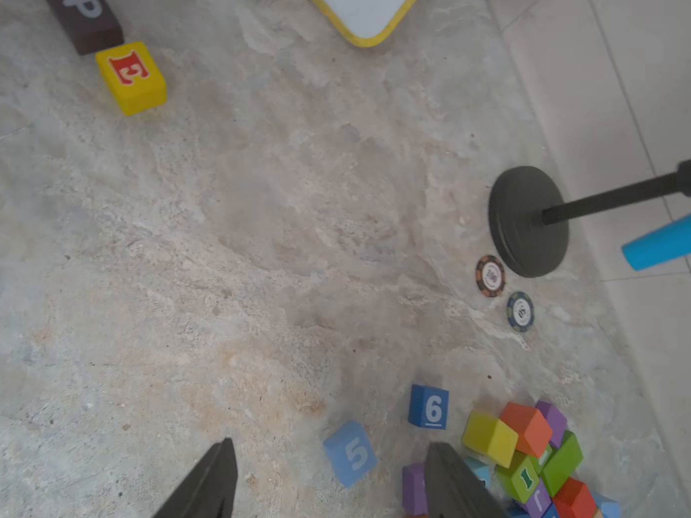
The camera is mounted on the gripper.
Q1. closer to the fingers: the yellow cube @ (131, 73) or the block @ (84, 15)
A1. yellow cube

